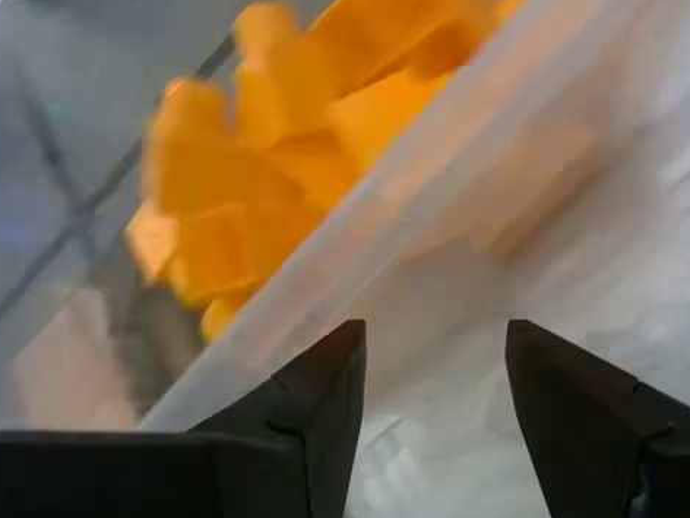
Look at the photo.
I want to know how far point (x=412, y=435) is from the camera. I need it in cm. Around 23.6 centimetres.
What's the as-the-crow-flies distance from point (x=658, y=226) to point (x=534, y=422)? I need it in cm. Around 14.2 centimetres.
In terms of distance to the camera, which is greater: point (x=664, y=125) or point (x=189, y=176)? Point (x=189, y=176).
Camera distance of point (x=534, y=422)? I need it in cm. Around 8.6 centimetres.
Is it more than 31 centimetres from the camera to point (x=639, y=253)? No.
